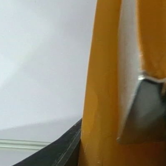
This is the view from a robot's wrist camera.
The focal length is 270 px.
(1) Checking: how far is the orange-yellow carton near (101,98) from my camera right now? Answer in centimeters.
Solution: Approximately 10.4cm.
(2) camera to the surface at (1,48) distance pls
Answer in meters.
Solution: Approximately 0.611m.
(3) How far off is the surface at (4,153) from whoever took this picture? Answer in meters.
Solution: Approximately 1.126m.
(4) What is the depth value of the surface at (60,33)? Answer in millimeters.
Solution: Approximately 544mm.
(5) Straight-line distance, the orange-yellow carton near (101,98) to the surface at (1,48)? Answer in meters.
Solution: Approximately 0.544m.
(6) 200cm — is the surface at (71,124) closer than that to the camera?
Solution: Yes.
